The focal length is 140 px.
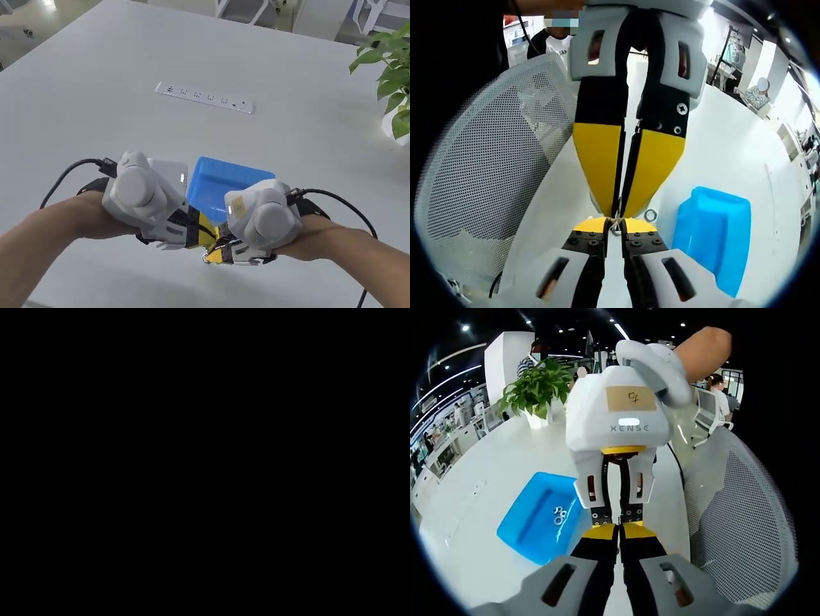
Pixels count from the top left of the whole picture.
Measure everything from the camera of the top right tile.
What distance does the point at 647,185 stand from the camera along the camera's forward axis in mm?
58

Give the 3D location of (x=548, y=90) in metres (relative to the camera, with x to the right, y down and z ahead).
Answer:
(-0.127, -0.124, 0.208)

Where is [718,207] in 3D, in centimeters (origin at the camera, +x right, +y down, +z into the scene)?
(15.4, 7.6, 14.9)

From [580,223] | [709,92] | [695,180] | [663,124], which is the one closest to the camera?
[663,124]

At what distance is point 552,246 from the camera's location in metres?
0.134

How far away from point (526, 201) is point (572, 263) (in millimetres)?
201

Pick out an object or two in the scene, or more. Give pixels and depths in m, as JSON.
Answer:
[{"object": "blue container", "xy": [711, 238], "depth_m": 0.141}, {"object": "loose washer", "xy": [652, 215], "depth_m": 0.168}]

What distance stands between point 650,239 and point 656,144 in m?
0.060

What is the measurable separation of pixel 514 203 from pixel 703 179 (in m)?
0.327

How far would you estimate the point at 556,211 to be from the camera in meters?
0.164

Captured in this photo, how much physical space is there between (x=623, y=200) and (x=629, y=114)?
251mm

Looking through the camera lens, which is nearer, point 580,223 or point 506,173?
point 580,223

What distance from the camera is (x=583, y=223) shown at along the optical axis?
0.091m

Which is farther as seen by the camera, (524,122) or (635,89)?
(635,89)

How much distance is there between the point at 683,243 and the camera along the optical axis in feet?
0.381

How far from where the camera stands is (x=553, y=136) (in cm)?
23.6

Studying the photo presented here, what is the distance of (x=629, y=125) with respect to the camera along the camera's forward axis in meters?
0.267

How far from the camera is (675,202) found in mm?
179
